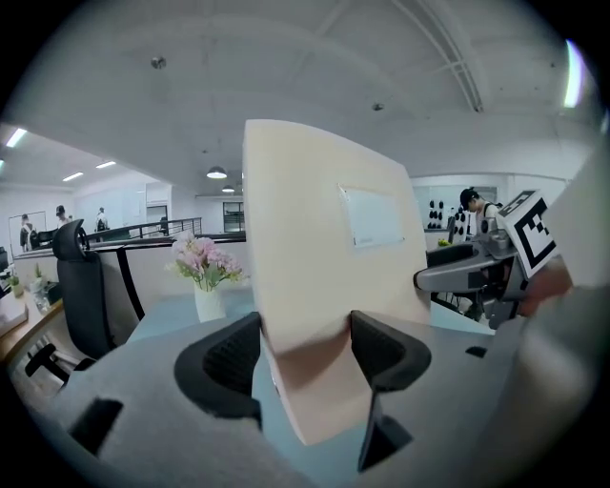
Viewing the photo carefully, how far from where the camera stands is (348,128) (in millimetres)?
3196

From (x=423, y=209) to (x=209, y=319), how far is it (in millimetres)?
5806

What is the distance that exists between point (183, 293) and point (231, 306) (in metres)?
0.270

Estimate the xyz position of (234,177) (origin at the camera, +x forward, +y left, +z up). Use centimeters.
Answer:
(601.4, 325.0, 299.0)

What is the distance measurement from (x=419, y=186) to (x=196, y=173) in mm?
8305

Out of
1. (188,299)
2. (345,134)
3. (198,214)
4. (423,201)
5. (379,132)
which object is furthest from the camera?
(198,214)

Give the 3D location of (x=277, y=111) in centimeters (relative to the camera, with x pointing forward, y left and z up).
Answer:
(260.8, 61.1, 299.1)

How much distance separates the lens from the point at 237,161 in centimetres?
458.1

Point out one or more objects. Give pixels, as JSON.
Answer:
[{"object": "box", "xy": [324, 249]}]

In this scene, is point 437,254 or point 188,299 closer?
point 437,254

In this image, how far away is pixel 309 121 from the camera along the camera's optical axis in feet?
9.858

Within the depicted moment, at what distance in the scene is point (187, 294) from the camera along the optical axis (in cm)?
53.7

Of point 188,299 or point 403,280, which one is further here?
point 188,299

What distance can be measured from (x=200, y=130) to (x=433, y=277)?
4669 millimetres

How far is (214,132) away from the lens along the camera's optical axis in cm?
283.6

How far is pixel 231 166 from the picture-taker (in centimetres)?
484.6

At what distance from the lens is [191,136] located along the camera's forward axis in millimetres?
2684

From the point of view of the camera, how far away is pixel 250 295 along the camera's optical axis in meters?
0.597
